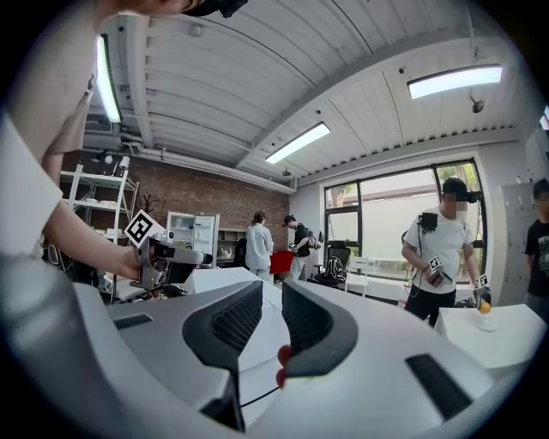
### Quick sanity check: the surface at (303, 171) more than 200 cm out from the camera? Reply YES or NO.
YES.

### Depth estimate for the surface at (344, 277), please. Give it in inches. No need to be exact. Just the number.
86

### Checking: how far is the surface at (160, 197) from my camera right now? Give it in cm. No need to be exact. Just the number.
211

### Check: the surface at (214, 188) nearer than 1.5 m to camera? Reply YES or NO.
NO.

